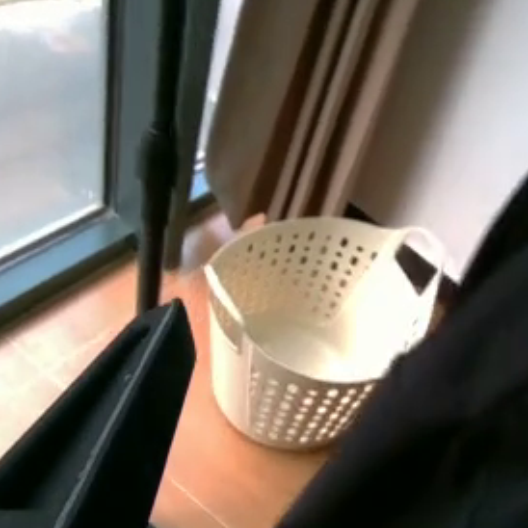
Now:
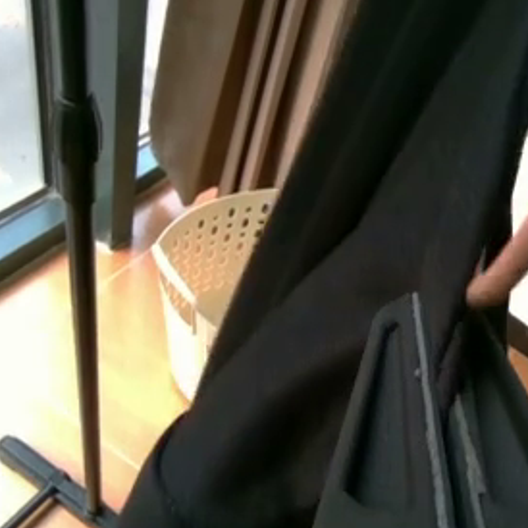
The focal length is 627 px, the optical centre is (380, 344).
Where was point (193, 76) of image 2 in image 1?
[251, 107]
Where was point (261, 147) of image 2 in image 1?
[311, 176]
